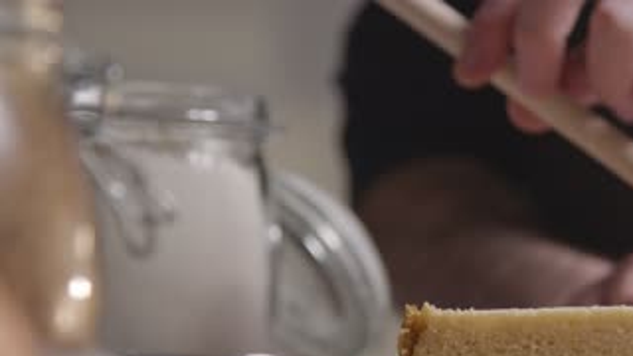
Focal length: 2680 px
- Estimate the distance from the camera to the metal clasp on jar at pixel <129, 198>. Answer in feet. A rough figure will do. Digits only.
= 4
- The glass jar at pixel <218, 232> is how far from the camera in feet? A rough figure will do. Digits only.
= 4
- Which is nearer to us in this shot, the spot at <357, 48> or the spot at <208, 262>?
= spot at <208, 262>
